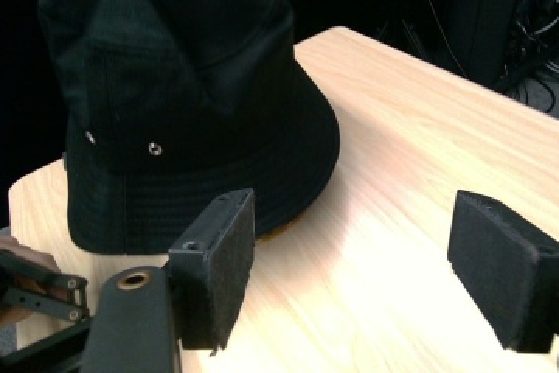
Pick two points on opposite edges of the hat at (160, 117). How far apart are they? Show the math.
True span ≈ 22.3 cm
Edges: (66, 132), (320, 94)
Span in the image = √((320 − 66)² + (132 − 94)²) = 257 px
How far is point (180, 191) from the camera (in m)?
0.254
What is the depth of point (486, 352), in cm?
25.4
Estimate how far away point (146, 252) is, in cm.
25.7
